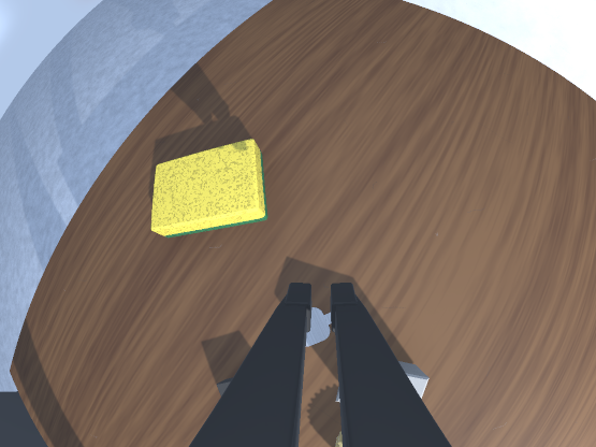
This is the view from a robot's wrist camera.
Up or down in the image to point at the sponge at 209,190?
Shift up, then it points at the sponge at 209,190.

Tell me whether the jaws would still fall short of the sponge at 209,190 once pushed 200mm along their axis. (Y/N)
N

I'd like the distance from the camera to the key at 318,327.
The camera is 181mm from the key at 318,327.

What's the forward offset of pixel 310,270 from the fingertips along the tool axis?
90mm or so.

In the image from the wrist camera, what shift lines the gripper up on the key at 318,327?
The offset is 2mm to the left and 61mm down.

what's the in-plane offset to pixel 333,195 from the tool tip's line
10mm to the right and 25mm up should do it.

